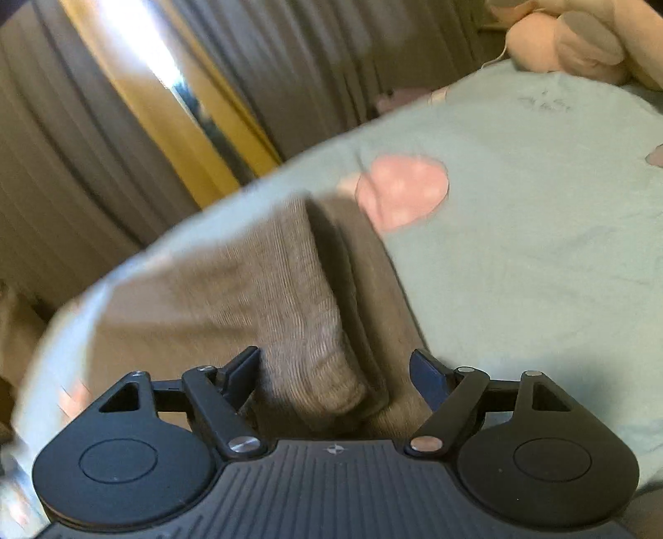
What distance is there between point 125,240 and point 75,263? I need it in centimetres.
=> About 36.2 cm.
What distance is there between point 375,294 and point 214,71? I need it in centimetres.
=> About 105.6 cm.
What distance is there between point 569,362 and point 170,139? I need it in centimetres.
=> About 122.2 cm.
